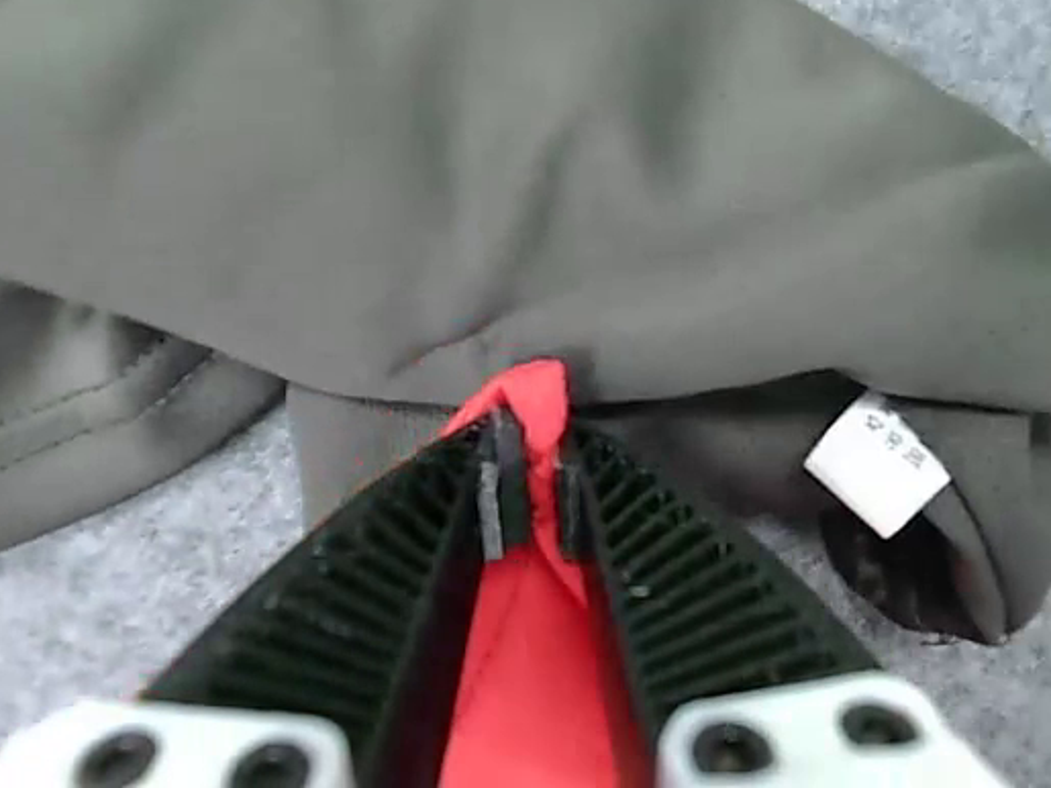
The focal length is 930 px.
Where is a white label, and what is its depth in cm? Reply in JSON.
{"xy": [876, 462], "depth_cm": 13.1}
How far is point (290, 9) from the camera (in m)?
0.135
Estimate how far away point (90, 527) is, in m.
0.151
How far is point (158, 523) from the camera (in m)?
0.151
